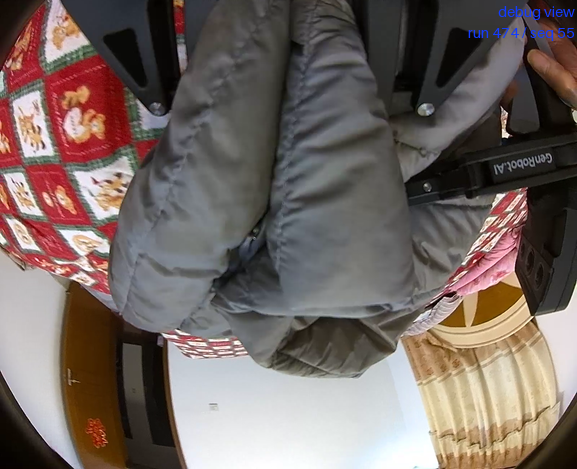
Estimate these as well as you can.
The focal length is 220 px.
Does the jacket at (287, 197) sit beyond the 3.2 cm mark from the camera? Yes.
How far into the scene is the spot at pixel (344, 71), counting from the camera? 5.4 cm.
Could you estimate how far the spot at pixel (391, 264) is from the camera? 6.7 cm.
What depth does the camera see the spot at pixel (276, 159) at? 7.2 cm.
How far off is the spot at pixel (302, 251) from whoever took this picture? 7.2 cm.
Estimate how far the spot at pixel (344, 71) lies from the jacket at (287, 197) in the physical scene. 4.4 cm.
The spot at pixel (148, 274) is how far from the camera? 8.2 cm.
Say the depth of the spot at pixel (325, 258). 6.9 cm.
